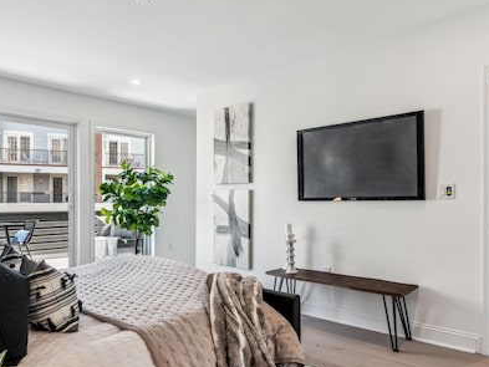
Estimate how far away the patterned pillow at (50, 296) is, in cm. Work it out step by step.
Edge pixels: (44, 262), (44, 330)
Real span ≈ 30.1 cm
Span in the image = 330 - 262 = 68 px
Focal length ≈ 370 px
Depth = focal length · real span / span in the image = 370 · 30.1 / 68 = 163.8 cm
